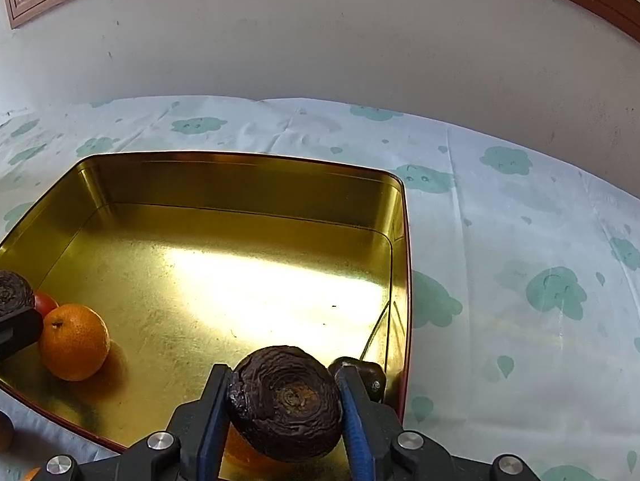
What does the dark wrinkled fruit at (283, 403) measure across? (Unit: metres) ~0.034 metres
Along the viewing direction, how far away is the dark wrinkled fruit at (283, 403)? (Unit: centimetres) ~9.9 centimetres
